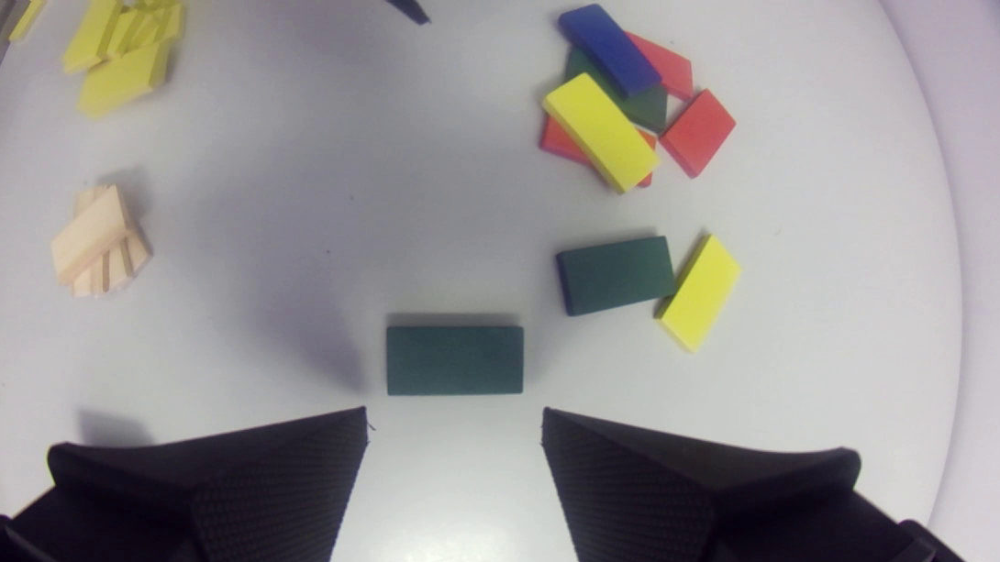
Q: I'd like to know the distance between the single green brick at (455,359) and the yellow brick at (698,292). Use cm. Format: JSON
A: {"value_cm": 9.2}
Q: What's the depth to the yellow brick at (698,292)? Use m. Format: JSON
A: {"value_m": 0.136}
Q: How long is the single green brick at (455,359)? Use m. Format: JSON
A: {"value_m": 0.042}
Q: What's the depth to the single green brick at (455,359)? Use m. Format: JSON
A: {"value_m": 0.126}
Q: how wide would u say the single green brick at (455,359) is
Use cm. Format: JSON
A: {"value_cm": 2.1}
